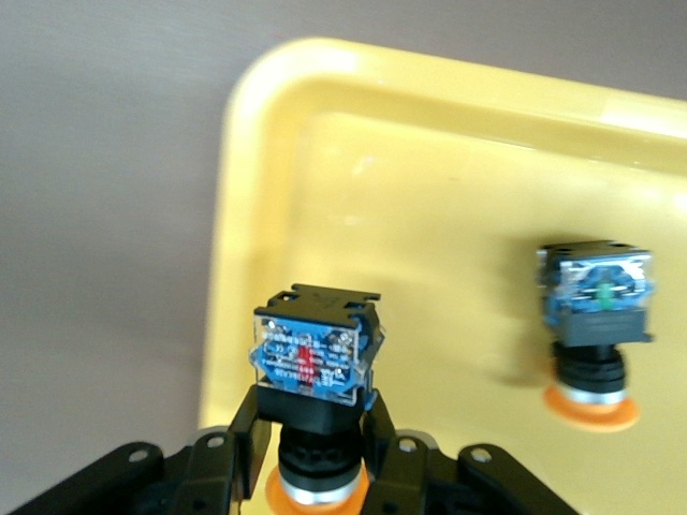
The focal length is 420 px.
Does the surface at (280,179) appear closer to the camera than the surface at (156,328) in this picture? yes
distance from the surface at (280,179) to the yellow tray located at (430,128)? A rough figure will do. The straight-line distance between the surface at (280,179) and the yellow tray located at (430,128) is 7 cm.
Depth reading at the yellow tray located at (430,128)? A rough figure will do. In this image, the depth of the yellow tray located at (430,128) is roughly 18 cm.
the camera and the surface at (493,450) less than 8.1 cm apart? no
